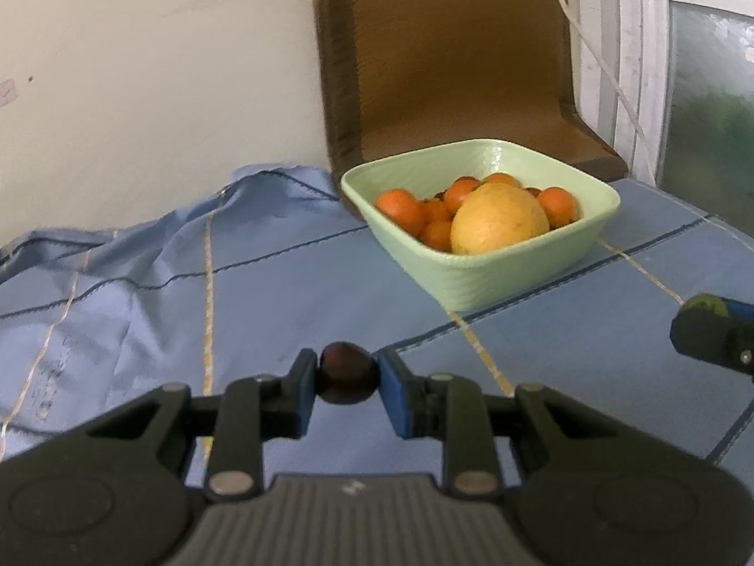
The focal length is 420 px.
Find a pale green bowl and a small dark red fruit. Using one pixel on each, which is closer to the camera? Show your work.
Pale green bowl: pixel (505, 264), depth ≈ 22.3 cm
Small dark red fruit: pixel (347, 371), depth ≈ 14.3 cm
Depths: 14.3 < 22.3
Answer: small dark red fruit
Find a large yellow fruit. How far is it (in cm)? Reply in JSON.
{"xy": [500, 221], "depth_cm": 23.2}
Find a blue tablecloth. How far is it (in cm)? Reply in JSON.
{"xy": [175, 302], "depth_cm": 30.7}
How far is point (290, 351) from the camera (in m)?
0.244
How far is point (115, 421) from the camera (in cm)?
7.6
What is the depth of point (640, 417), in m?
0.163
